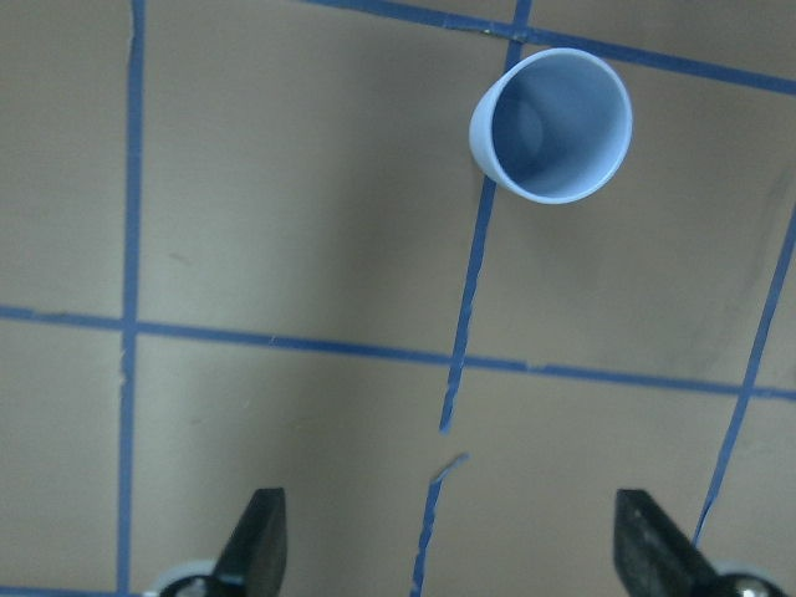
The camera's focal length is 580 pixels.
Is the cup positioned less than 100mm from the arm's fingertips?

nope

